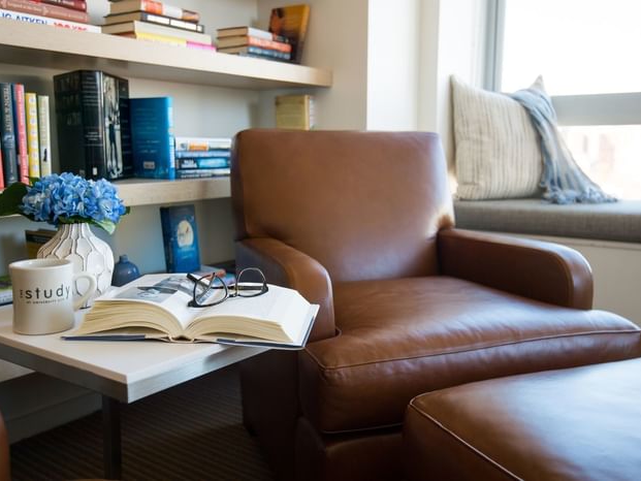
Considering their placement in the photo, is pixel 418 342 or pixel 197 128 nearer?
pixel 418 342

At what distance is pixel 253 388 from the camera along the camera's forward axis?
1.56 metres

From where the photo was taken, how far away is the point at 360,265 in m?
1.73

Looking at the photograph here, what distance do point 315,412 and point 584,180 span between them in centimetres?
180

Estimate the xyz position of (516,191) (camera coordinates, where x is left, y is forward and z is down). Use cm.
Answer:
(-81, 256, -20)

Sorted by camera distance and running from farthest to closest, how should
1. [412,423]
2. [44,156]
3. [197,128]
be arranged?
[197,128]
[44,156]
[412,423]

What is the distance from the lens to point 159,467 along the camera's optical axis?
62.0 inches

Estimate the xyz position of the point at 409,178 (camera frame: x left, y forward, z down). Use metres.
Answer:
(-0.27, 1.89, -0.19)

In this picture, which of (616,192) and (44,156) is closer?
(44,156)

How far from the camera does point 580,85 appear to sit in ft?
9.01

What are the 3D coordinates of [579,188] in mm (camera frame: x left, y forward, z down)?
(-1027, 2469, -207)

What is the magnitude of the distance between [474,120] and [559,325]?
1393 millimetres

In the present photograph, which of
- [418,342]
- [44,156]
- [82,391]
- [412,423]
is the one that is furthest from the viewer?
[82,391]

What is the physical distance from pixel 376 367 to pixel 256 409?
526 mm

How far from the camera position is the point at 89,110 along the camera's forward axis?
1.68 m

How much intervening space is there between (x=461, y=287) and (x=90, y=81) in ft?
3.73

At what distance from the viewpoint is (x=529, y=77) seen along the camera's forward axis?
289 cm

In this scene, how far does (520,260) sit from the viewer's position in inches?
62.5

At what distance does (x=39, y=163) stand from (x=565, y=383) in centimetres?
133

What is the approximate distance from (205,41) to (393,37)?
0.81m

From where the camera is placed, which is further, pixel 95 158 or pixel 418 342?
pixel 95 158

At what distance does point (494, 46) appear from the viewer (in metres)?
2.92

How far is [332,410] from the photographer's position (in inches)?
44.3
